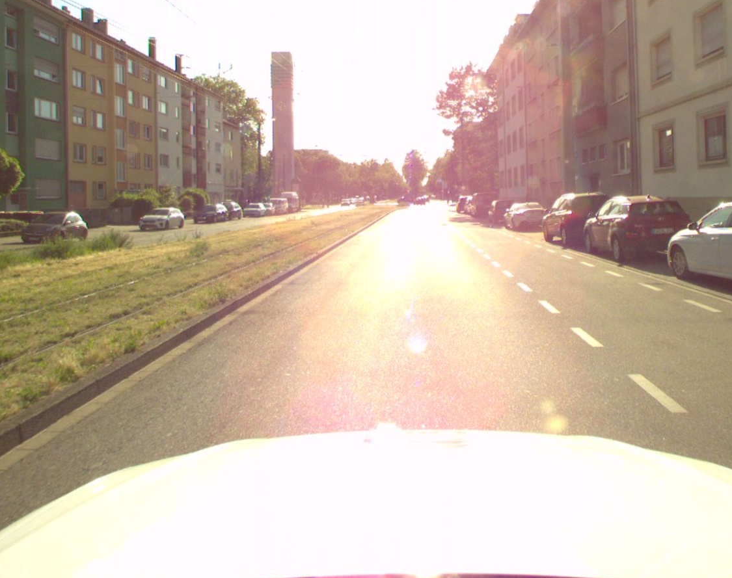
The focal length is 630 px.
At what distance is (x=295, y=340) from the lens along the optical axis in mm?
7575

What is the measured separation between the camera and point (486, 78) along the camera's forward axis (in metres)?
69.1

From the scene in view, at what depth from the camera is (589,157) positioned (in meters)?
30.6

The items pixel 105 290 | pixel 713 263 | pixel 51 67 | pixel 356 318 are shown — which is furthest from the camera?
pixel 51 67

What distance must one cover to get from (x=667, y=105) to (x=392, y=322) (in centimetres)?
1733

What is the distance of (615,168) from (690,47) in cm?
858

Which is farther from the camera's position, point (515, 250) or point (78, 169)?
point (78, 169)

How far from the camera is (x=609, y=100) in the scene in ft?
88.2

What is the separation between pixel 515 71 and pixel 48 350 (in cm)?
5127

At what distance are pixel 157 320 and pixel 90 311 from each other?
1667mm

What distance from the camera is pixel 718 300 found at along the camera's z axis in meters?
9.68

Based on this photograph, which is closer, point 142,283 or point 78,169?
point 142,283

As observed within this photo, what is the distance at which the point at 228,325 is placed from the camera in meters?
8.70

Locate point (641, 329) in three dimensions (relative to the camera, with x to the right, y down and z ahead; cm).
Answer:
(331, 47, 752)

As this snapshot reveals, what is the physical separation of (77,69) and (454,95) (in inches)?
1652

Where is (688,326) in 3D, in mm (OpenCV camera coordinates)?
(3988, 440, 7687)

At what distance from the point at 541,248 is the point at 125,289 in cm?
1370

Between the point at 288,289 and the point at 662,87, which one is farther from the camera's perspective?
the point at 662,87

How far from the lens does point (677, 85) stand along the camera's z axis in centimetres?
1985

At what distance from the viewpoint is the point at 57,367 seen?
20.0 ft

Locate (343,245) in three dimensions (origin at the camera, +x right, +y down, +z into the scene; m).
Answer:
(-0.75, -1.58, 22.47)

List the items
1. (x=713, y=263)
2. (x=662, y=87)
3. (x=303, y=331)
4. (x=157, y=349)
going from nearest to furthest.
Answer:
1. (x=157, y=349)
2. (x=303, y=331)
3. (x=713, y=263)
4. (x=662, y=87)

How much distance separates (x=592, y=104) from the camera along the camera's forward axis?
96.8 feet
